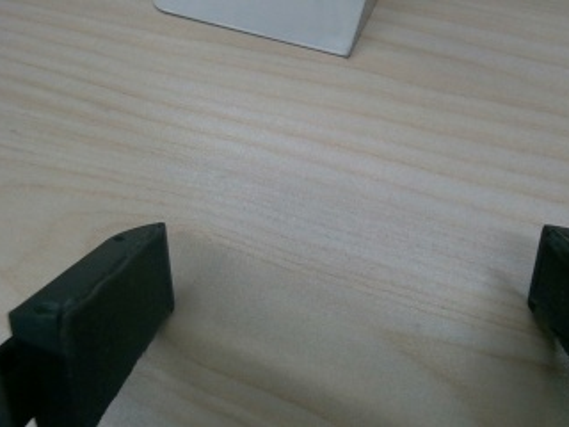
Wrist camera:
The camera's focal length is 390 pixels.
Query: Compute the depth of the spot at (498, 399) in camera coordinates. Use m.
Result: 0.086 m
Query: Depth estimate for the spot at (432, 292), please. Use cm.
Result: 9.8 cm
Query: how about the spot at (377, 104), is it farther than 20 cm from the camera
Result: nope
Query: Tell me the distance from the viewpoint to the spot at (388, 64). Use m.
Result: 0.136 m
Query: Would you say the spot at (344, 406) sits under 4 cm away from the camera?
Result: nope
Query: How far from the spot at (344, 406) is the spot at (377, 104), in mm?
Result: 92 mm
